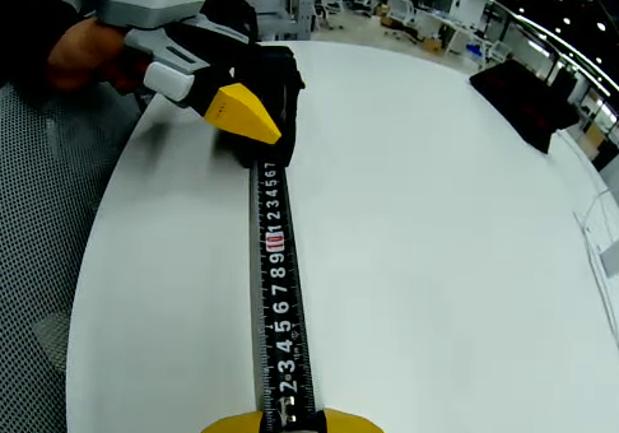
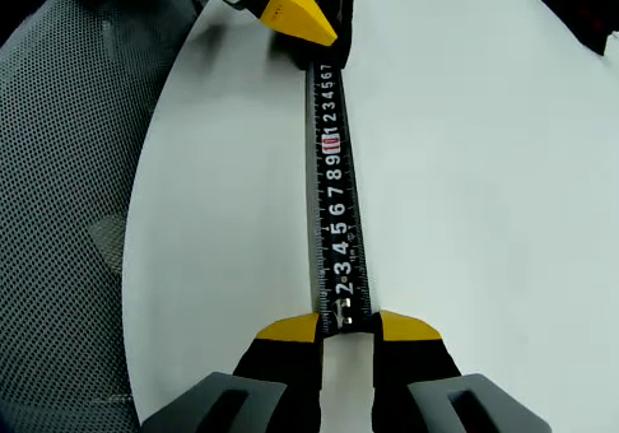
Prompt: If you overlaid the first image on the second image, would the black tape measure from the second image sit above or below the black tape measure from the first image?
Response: Above.

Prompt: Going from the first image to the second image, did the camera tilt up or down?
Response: Down.

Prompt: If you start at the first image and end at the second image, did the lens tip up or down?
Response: Down.

